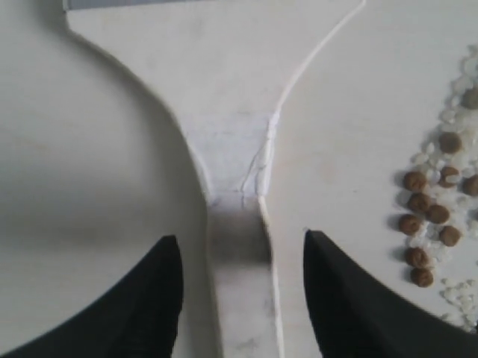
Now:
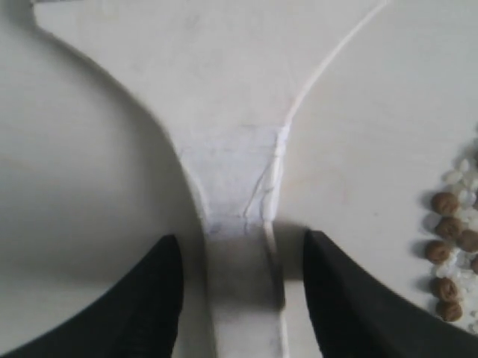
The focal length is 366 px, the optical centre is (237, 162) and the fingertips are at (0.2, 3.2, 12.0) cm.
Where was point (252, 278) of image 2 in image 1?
[248, 245]
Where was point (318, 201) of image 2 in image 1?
[304, 180]
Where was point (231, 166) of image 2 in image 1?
[229, 147]
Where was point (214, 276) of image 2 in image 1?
[215, 244]
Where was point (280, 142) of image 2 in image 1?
[271, 127]
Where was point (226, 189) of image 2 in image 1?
[226, 167]
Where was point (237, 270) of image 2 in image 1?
[235, 239]
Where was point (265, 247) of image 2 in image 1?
[259, 218]
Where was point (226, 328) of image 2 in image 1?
[226, 289]
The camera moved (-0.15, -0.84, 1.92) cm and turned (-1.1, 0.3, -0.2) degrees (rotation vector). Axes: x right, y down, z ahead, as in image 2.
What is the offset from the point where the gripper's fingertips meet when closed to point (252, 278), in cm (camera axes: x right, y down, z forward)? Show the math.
In image 1: (248, 245)
Lens distortion: small
With the camera's turn undone = (248, 245) rotated by (1.1, -0.3, 0.2) degrees = (246, 238)
Disparity in y = 238 - 278 = -40 px
Pixels from centre = 238 - 162 = 76 px
Depth = (focal length · move down - pixels from centre · move ahead) / disparity = (366 · (-0.84) - 76 · 1.92) / (-40) = (-307.44 - 145.92) / (-40) = -453.36 / (-40) = 11.3 cm
Right of the camera = (x - centre x) · depth / focal length = (252 - 237) · 11.3 / 366 = 0.5 cm
Down from the camera = (y - centre y) · depth / focal length = (278 - 162) · 11.3 / 366 = 3.6 cm
From the fingertips = (right, down, depth) - fingertips = (0.5, 3.6, 11.3) - (0.2, 3.2, 12.0) = (0.3, 0.4, -0.7) cm
Between the fingers? yes
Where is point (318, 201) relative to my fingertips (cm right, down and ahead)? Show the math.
In image 1: (304, 180)
Lens distortion: small
With the camera's turn undone = (304, 180) rotated by (1.1, -0.3, 0.2) degrees = (302, 173)
Disparity in y = 173 - 201 = -28 px
Pixels from centre = 173 - 162 = 11 px
Depth = (focal length · move down - pixels from centre · move ahead) / disparity = (366 · (-0.84) - 11 · 1.92) / (-28) = (-307.44 - 21.12) / (-28) = -328.56 / (-28) = 11.7 cm
Right of the camera = (x - centre x) · depth / focal length = (318 - 237) · 11.7 / 366 = 2.6 cm
Down from the camera = (y - centre y) · depth / focal length = (201 - 162) · 11.7 / 366 = 1.2 cm
From the fingertips = (right, down, depth) - fingertips = (2.6, 1.2, 11.7) - (0.2, 3.2, 12.0) = (2.4, -2.0, -0.3) cm
Between the fingers? no
